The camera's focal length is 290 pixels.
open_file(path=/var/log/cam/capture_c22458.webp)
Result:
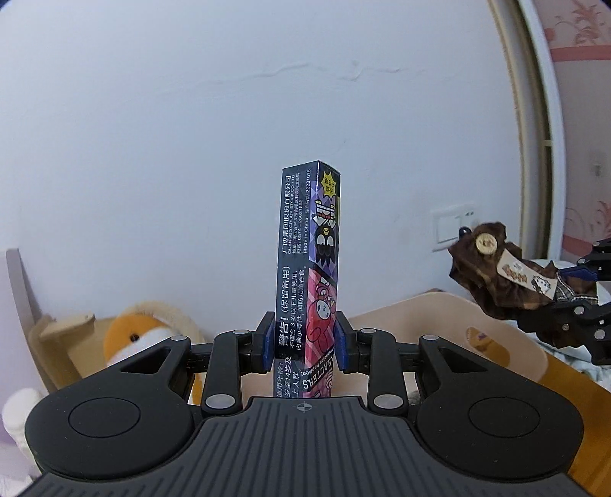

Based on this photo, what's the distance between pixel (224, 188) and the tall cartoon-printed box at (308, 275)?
The vector from pixel (224, 188) to the tall cartoon-printed box at (308, 275) has a length of 0.330 m.
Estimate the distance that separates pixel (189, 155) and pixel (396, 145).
Going straight from pixel (189, 155) to pixel (396, 145) covers 0.356 m.
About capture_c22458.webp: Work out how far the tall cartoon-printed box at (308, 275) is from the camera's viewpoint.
The picture puts the tall cartoon-printed box at (308, 275) at a depth of 0.121 m.
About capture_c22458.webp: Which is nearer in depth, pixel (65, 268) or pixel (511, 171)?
Between pixel (65, 268) and pixel (511, 171), the one more in the foreground is pixel (65, 268).
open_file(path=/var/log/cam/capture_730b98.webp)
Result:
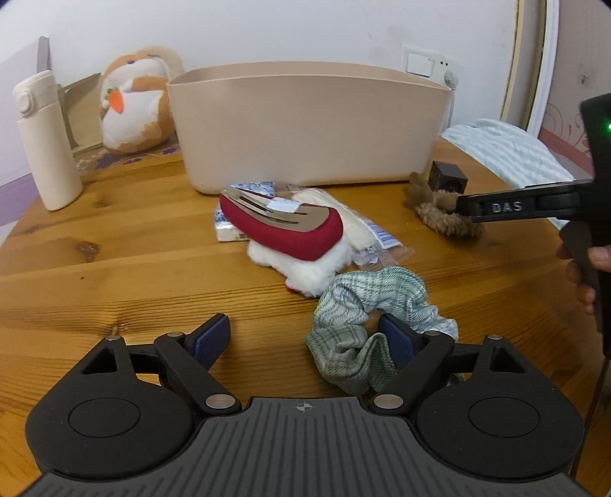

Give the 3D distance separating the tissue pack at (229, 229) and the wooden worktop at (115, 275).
In the real scene, the tissue pack at (229, 229) and the wooden worktop at (115, 275) are separated by 0.103 m, point to point.
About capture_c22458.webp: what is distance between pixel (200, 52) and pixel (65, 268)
The distance from pixel (200, 52) to pixel (65, 268) is 0.412 m.
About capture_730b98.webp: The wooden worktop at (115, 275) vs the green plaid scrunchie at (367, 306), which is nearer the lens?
The wooden worktop at (115, 275) and the green plaid scrunchie at (367, 306) differ in depth, and the closer of them is the green plaid scrunchie.
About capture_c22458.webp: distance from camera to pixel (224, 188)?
Pixel (224, 188) sits 0.410 m from the camera.
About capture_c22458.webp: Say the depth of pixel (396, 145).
The scene depth at pixel (396, 145) is 0.478 m.
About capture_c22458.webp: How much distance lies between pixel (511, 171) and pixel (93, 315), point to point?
The 3D distance between pixel (511, 171) and pixel (93, 315) comes to 0.984 m.
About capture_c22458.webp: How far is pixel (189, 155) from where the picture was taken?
The camera is separated from pixel (189, 155) by 0.381 m.
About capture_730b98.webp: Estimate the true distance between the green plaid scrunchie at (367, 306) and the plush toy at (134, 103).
The vector from the green plaid scrunchie at (367, 306) to the plush toy at (134, 103) has a length of 0.408 m.
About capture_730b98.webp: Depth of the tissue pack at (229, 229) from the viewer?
The range from the camera to the tissue pack at (229, 229) is 0.217 m.
